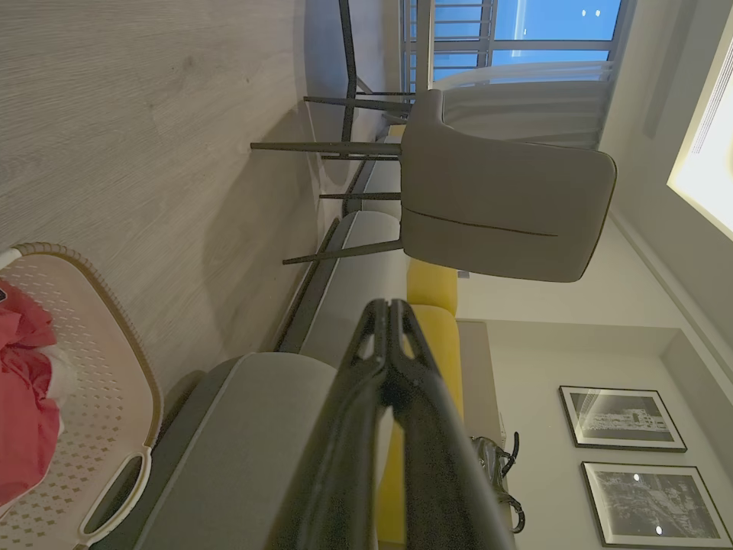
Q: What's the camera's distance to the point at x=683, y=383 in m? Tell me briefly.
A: I'd say 2.17 m.
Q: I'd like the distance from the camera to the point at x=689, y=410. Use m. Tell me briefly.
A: It's 2.10 m away.
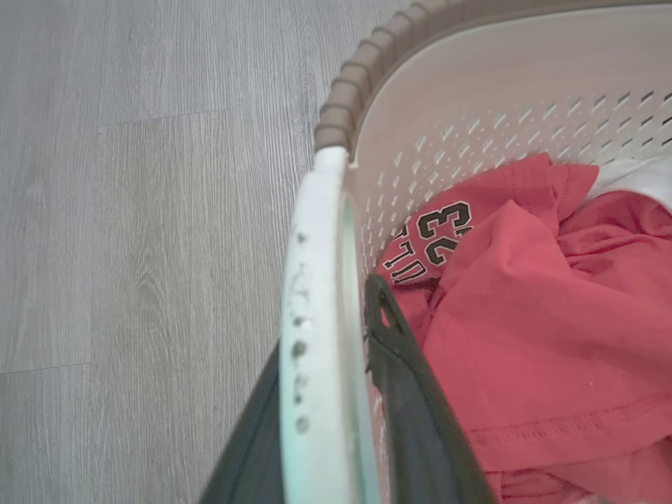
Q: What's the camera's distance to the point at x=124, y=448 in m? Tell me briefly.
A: I'd say 0.39 m.
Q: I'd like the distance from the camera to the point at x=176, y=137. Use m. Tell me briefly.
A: It's 0.46 m away.
